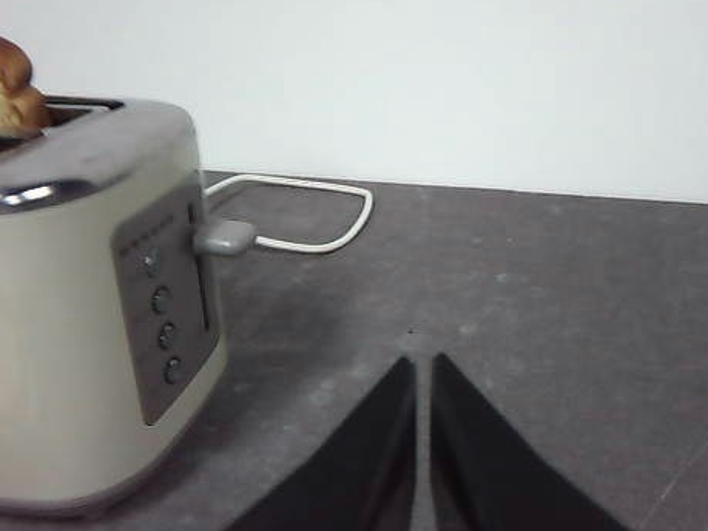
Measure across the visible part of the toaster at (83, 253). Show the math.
Physical span ≈ 21.3 cm
Opposite edges: (83, 99), (83, 513)
Apparent span = 513 - 99 = 414 px
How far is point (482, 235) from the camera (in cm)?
66.2
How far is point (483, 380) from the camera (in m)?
0.455
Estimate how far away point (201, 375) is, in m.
0.394
